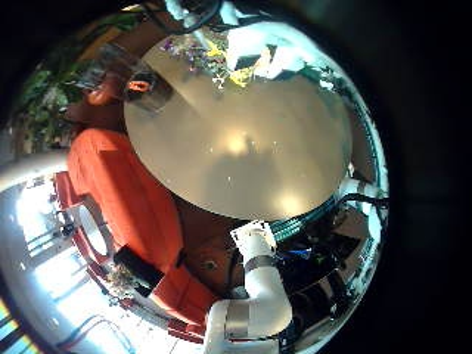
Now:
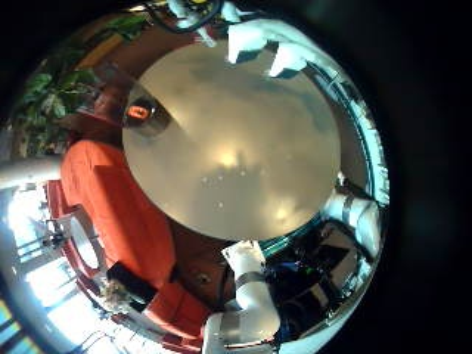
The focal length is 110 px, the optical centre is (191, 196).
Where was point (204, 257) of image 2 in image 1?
[212, 244]
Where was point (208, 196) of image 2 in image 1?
[216, 170]
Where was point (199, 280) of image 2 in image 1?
[207, 266]
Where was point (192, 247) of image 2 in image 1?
[199, 232]
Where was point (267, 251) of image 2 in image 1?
[278, 235]
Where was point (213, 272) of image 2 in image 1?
[220, 258]
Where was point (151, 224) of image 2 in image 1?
[158, 208]
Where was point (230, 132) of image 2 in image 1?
[238, 101]
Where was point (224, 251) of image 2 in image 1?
[233, 232]
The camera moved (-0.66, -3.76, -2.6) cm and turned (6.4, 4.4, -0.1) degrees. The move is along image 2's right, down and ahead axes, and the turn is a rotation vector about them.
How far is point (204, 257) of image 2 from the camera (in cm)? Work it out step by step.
Match in image 1: (212, 244)
Lens distortion: too large to triangulate
Estimated depth ≈ 115.7 cm
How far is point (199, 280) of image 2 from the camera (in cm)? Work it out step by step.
Match in image 1: (207, 266)
Lens distortion: too large to triangulate
Estimated depth ≈ 122.7 cm
